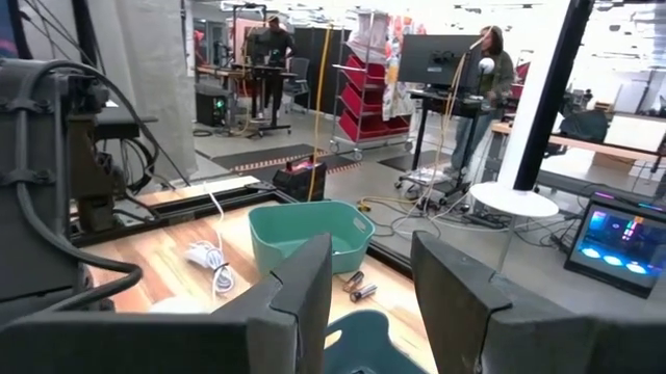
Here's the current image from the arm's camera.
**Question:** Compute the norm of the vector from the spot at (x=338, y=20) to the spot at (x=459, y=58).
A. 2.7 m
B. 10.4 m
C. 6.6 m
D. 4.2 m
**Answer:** A

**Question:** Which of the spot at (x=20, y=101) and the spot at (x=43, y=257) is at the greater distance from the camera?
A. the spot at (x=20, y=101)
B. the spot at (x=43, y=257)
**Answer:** A

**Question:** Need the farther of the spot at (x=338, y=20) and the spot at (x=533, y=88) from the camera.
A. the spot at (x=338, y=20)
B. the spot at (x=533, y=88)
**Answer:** A

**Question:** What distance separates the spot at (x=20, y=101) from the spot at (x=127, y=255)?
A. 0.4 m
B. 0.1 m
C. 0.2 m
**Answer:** A

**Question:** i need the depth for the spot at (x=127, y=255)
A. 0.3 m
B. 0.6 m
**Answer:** B

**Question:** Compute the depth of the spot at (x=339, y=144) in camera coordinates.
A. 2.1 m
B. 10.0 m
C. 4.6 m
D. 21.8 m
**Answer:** C

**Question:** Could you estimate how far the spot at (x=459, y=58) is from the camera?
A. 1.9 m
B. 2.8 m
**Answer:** B

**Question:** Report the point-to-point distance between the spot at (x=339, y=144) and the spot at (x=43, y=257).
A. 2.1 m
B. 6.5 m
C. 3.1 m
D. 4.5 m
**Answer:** D

